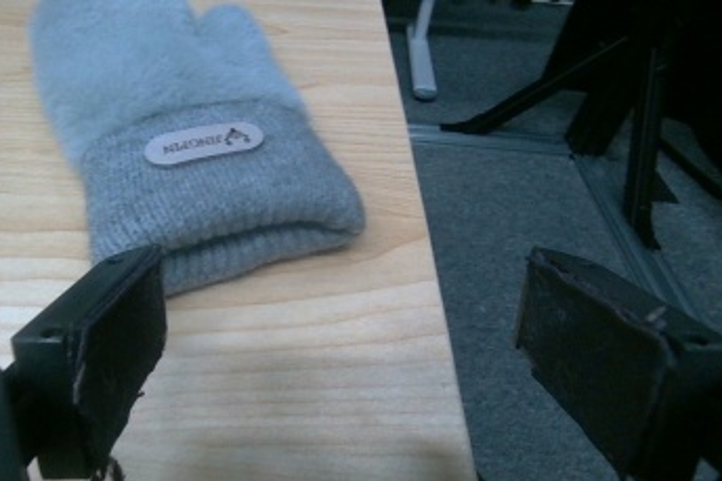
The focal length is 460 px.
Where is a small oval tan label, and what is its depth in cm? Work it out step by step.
Position in the image: (183, 145)
Endpoints: (145, 153), (260, 131)
Size in pixels = √((260 - 145)² + (153 - 131)²) = 117 px
Actual size ≈ 3.7 cm
Distance from the camera = focal length · actual size / size in pixels = 460 · 3.7 / 117 = 14.5 cm
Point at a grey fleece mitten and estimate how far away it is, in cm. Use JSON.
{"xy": [217, 183], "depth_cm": 13.3}
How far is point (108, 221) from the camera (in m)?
0.127
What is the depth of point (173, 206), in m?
0.127
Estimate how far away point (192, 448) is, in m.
0.114
